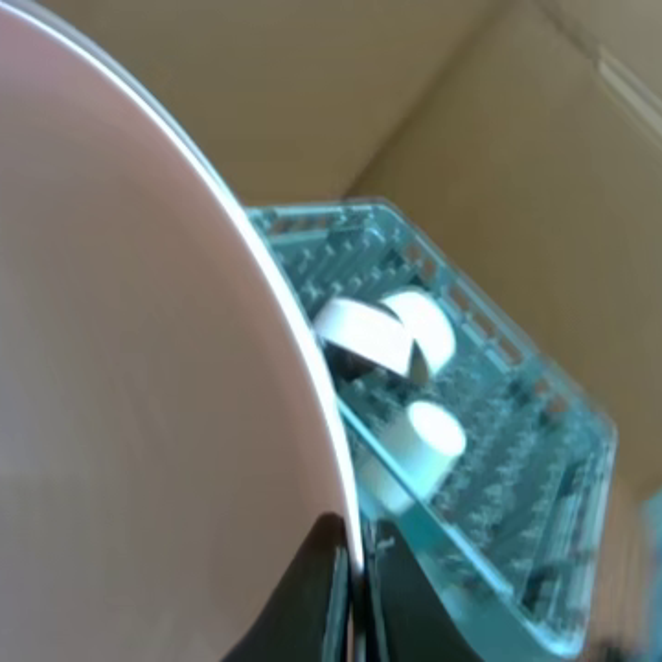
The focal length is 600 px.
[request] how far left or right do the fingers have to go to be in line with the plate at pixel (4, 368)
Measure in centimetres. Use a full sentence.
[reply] Relative to the jaws, the side-to-side position of the plate at pixel (4, 368) is 6.7 centimetres left.
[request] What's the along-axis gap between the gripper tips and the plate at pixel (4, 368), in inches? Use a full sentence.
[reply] The fingertips would come level with the plate at pixel (4, 368) after a forward move of 1.1 inches.
